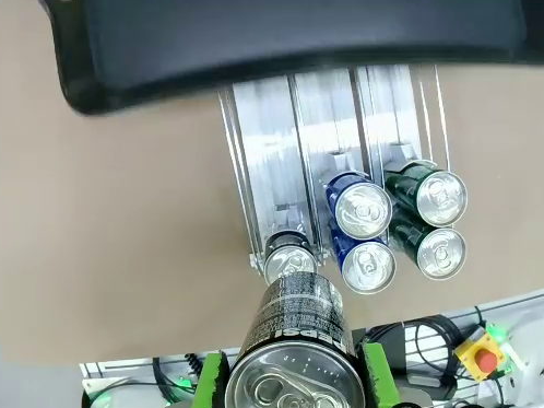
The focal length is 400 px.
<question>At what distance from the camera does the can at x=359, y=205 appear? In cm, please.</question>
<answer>Close to 34.1 centimeters.</answer>
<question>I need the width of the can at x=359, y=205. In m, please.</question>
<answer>Around 0.052 meters across.</answer>
